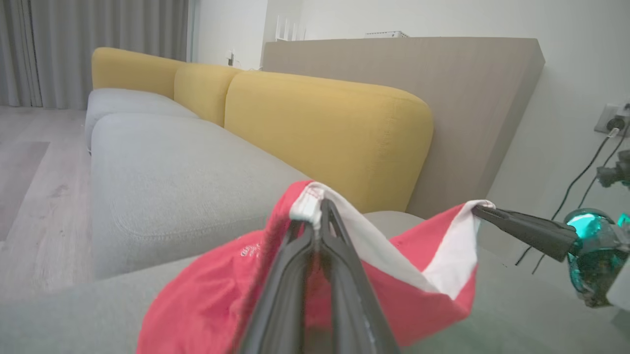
Prompt: Does the yellow backrest at (320, 128) sit beyond the 200 cm mark from the camera?
A) No
B) Yes
Response: A) No

Prompt: Please compute the straight-line distance between the yellow backrest at (320, 128) and the point at (95, 173).
A) 109 cm
B) 68 cm
Response: B) 68 cm

Prompt: How far does the camera sit from the point at (95, 173)?
A) 234 cm
B) 64 cm
C) 123 cm
D) 447 cm
Response: B) 64 cm

Prompt: Depth of the point at (154, 72) from the viewer?
A) 215 cm
B) 398 cm
Response: A) 215 cm

Prompt: Tell me the distance from the viewpoint to the point at (117, 51).
A) 81 cm
B) 198 cm
C) 52 cm
D) 127 cm
Response: B) 198 cm

Prompt: For this image, determine the depth of the point at (320, 34).
A) 534 cm
B) 296 cm
C) 963 cm
D) 164 cm
Response: D) 164 cm

Prompt: i need the depth for the point at (311, 64)
A) 132 cm
B) 271 cm
Response: A) 132 cm

